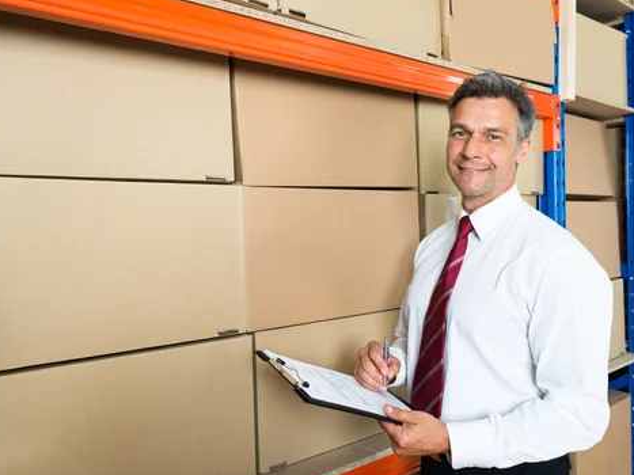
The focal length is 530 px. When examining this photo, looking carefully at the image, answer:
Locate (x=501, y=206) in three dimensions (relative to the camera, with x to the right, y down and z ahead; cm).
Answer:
(38, -6, 106)

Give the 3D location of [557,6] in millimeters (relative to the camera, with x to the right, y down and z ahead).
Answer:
(754, -727, 1624)

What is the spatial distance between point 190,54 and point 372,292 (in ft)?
2.13

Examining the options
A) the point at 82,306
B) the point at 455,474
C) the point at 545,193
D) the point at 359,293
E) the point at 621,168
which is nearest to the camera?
the point at 82,306

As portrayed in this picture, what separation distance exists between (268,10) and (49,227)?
21.4 inches

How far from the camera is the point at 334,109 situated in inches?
46.6

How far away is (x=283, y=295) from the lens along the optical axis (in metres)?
1.09

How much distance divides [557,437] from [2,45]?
1.06 metres

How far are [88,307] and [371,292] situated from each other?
2.05 feet

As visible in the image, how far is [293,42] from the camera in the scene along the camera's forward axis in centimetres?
100

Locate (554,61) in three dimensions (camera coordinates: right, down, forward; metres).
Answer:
(0.74, -0.55, 1.61)

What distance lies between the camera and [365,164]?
1233 mm

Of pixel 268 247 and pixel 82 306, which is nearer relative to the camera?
pixel 82 306

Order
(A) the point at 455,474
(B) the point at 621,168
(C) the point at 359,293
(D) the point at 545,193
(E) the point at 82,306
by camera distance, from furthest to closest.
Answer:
(B) the point at 621,168 → (D) the point at 545,193 → (C) the point at 359,293 → (A) the point at 455,474 → (E) the point at 82,306

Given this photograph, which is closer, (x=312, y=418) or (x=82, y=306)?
(x=82, y=306)

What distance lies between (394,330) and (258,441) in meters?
0.44

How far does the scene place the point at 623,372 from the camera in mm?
2173

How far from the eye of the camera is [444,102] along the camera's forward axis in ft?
4.61

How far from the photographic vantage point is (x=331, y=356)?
1.18 meters

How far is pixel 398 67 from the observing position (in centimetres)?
117

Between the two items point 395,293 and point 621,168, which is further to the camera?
point 621,168

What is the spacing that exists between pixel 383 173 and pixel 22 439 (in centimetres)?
88

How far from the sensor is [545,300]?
0.90 m
